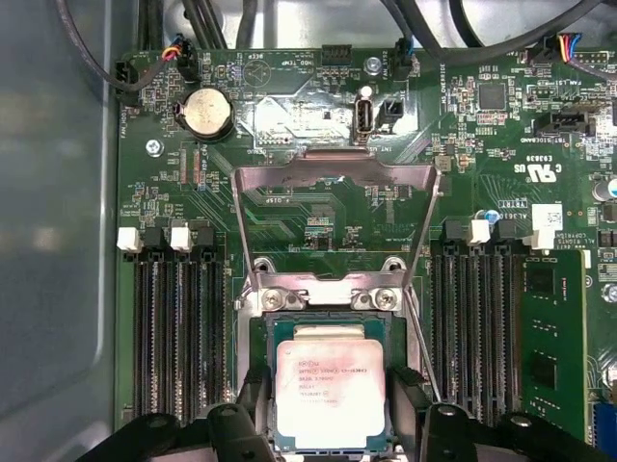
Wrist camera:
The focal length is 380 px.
- What's the distance to the spot at 162,180 from the camera position? Measure in m. Reply in plain English.
- The distance from the camera to the spot at 162,180 is 0.164 m.
- what is distance of the spot at 175,229 to the camera
Measure in m. Reply in plain English.
- The spot at 175,229 has a depth from the camera of 0.145 m.
- What distance separates the spot at 534,202 from the camera? Measure in m. Reply in plain English.
- Along the camera's viewing axis, the spot at 534,202 is 0.163 m out.
- what is distance of the spot at 482,58 to the camera
Measure in m. Reply in plain English.
- Along the camera's viewing axis, the spot at 482,58 is 0.158 m out.
- distance camera the spot at 487,316
Measure in m. Reply in plain English.
- The spot at 487,316 has a depth from the camera of 0.157 m.
- For this image, determine the depth of the spot at 422,268. Measure in m. Reply in plain English.
- The distance from the camera to the spot at 422,268 is 0.161 m.
- What's the camera depth reading for the spot at 596,241? Measure in m. Reply in plain English.
- Measured from the camera, the spot at 596,241 is 0.162 m away.
